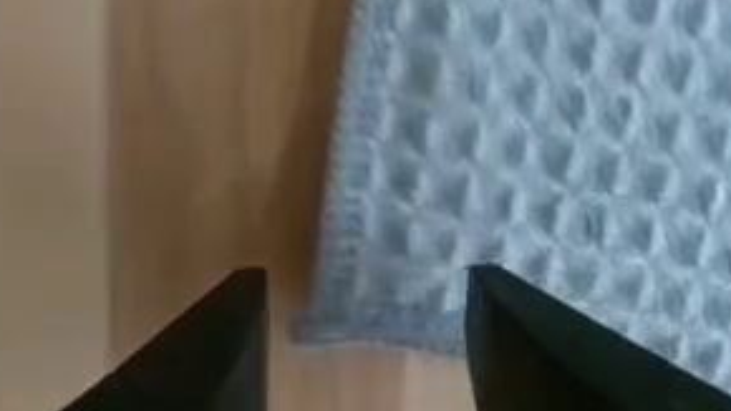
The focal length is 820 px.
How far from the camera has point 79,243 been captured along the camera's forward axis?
117mm

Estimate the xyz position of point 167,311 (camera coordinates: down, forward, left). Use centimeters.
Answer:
(1.6, 12.0, 2.9)

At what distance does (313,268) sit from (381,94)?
27mm

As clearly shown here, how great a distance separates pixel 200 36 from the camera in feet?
0.367

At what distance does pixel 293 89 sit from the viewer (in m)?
0.114

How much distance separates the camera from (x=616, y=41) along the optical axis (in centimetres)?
11.6

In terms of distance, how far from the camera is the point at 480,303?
0.101m

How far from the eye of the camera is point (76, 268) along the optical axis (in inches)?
4.64

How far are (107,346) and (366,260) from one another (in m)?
0.041

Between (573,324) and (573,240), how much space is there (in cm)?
3.4

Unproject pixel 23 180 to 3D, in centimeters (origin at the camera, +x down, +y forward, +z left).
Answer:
(-0.4, 11.5, 5.0)

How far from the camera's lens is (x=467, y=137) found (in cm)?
11.7

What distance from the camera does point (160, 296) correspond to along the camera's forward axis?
4.70 inches

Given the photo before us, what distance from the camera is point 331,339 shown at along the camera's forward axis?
12.1 centimetres

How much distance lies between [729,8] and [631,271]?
0.128 ft

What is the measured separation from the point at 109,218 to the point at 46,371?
26 mm

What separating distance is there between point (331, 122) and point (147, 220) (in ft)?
0.099

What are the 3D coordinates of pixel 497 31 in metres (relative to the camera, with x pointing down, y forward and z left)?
(-0.024, 0.114, -0.018)
